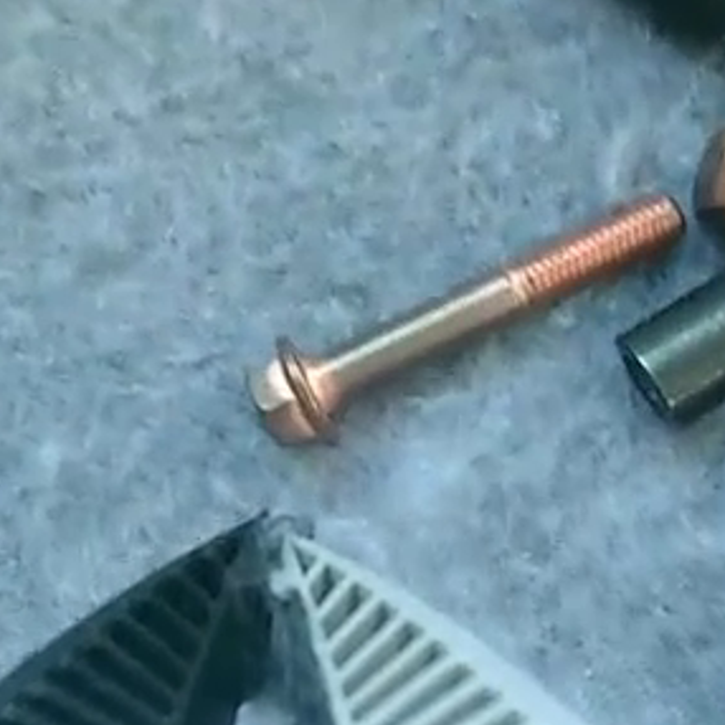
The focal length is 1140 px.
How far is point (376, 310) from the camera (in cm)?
19.5
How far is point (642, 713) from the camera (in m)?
0.187
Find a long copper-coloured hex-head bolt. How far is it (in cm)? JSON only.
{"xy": [302, 391], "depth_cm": 18.2}
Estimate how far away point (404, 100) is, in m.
0.195
